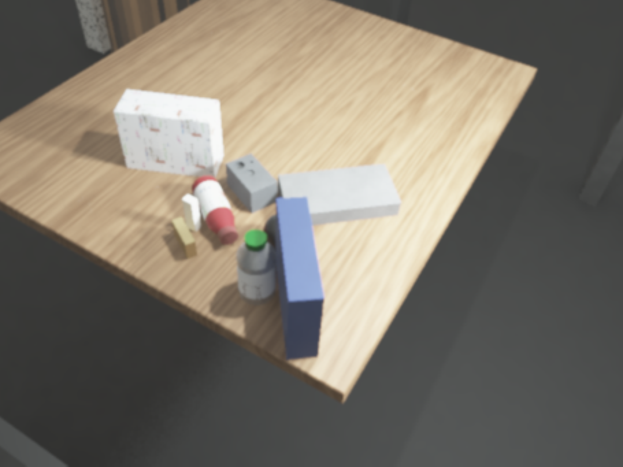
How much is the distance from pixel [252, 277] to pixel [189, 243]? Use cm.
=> 14
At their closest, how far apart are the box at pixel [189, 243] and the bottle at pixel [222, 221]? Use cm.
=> 3
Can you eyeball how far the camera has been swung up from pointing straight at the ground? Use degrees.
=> 41
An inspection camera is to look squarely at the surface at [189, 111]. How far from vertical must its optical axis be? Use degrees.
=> 0
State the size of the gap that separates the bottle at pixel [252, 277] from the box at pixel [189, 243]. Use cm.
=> 9
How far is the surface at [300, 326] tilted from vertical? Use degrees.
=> 0
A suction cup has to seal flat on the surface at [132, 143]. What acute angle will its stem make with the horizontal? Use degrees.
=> 0
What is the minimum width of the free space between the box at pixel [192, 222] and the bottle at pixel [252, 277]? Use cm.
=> 13
